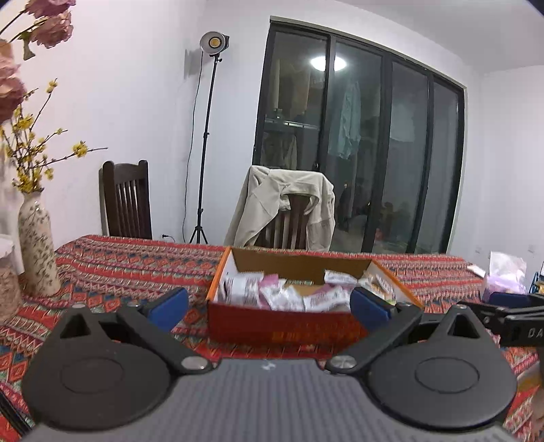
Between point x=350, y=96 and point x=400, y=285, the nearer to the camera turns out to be point x=400, y=285.
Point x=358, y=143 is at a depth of 2.20 m.
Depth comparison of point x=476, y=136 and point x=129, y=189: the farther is point x=476, y=136.
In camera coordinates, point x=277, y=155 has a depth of 2.17 m.
